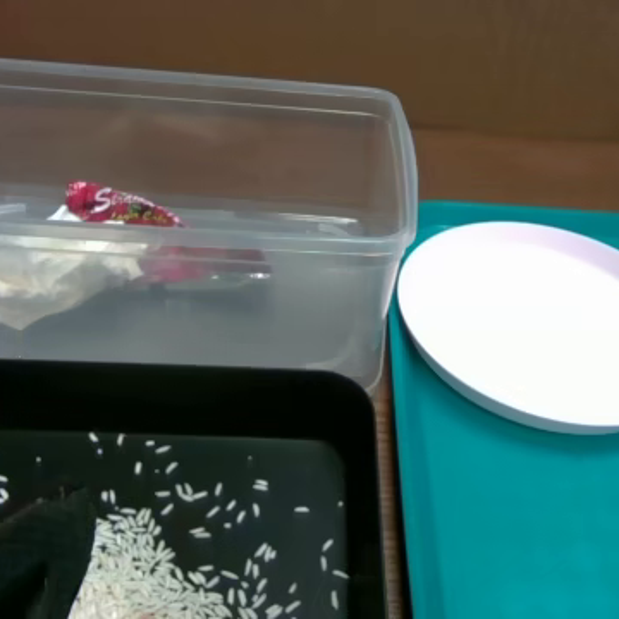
the small plate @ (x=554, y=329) forward offset from fingertips along the approach axis (inches): 9.5
the black tray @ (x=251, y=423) forward offset from fingertips along the approach axis (inches): 5.8
the white tissue forward offset from fingertips along the approach axis (inches): 6.7
the crinkled red snack wrapper @ (x=98, y=203) forward offset from fingertips along the approach axis (inches): 10.1
side offset from the fingertips to the crinkled red snack wrapper @ (x=98, y=203) (inches): left by 6.2
the small plate left-right relation to gripper: right
